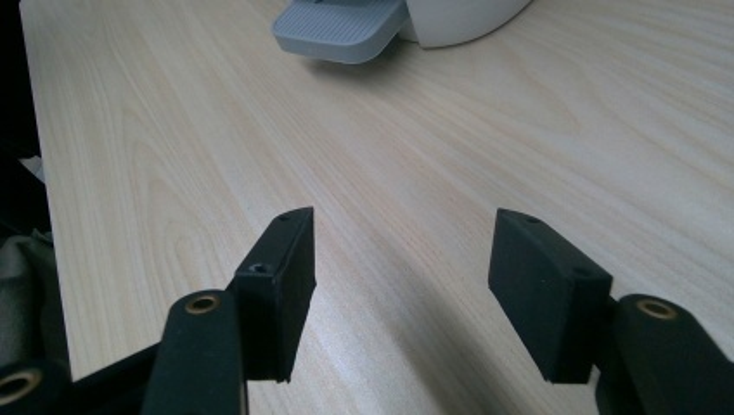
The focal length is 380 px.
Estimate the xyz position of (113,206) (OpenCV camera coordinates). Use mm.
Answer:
(-147, 0, 217)

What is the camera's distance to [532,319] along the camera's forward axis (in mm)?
80

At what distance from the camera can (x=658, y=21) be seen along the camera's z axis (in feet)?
0.53

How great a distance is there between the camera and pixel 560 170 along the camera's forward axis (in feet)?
0.47

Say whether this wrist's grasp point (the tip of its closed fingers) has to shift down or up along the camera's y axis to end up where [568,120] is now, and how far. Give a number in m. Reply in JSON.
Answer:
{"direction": "up", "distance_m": 0.042}

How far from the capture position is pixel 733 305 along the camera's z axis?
0.11 meters

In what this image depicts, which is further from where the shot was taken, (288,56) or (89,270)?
(288,56)

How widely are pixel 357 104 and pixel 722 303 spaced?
15.9cm

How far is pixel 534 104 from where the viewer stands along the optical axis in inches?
6.35

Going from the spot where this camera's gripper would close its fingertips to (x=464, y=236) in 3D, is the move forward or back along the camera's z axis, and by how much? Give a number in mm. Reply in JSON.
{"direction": "forward", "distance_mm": 31}

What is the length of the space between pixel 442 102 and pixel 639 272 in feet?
0.34

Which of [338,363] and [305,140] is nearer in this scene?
[338,363]

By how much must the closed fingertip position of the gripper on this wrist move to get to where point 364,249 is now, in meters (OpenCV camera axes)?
(-0.010, 0.011, 0.042)

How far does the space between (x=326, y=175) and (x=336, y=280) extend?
0.05 m

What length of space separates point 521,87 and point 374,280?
10.8 cm

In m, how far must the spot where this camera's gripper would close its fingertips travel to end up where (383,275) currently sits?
0.04

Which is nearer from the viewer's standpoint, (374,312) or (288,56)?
(374,312)

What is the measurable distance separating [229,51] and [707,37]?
0.837 feet

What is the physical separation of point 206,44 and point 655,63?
26.6cm

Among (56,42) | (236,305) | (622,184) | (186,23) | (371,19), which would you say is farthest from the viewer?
(56,42)

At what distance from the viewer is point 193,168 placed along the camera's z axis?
210 millimetres

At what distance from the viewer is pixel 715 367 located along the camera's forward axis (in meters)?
0.05

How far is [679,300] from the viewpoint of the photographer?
0.370 feet

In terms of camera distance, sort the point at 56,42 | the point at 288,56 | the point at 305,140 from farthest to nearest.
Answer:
the point at 56,42 → the point at 288,56 → the point at 305,140

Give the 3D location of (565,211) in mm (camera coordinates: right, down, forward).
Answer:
(72, 2, 136)

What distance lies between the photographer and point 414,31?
190 millimetres

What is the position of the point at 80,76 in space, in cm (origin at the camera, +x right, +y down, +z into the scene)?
(-23.4, -10.7, 30.6)
